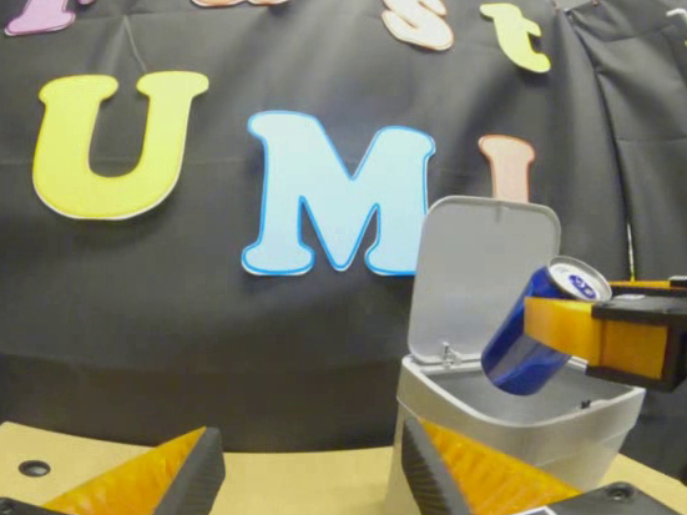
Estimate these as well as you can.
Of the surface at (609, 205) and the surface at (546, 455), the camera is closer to the surface at (546, 455).
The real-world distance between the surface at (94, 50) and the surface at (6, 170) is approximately 0.362 m.
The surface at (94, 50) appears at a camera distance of 0.648 m.
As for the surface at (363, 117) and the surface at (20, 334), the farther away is the surface at (363, 117).
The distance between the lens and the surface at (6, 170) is 0.579 m.
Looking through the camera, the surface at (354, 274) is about 0.770 m away.
